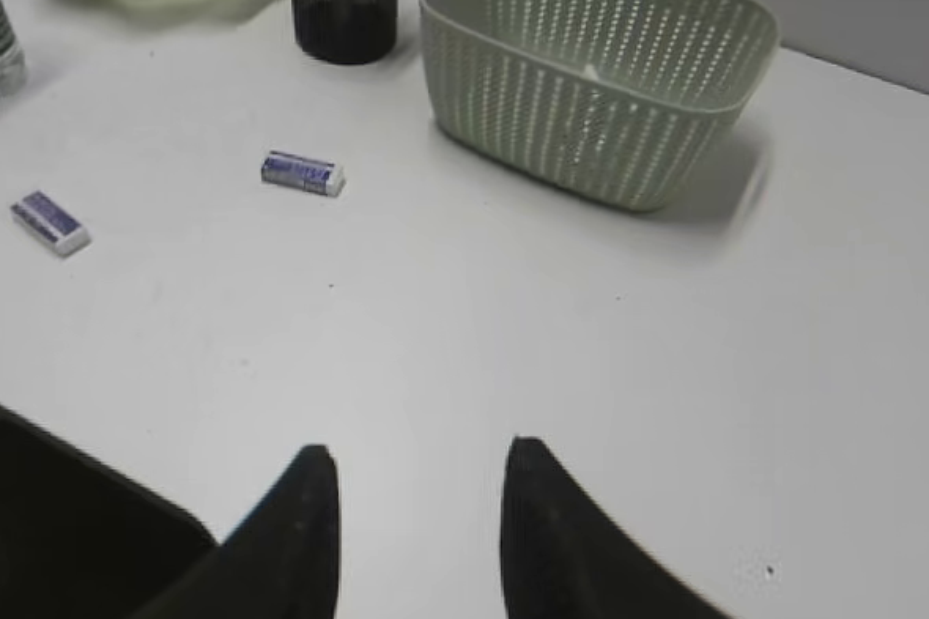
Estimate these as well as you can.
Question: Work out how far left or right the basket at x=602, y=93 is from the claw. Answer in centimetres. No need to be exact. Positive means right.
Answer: 10

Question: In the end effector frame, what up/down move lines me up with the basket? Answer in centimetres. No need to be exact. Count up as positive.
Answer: 2

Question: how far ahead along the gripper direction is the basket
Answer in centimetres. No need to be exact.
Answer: 34

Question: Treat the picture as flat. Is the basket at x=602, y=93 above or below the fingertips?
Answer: above

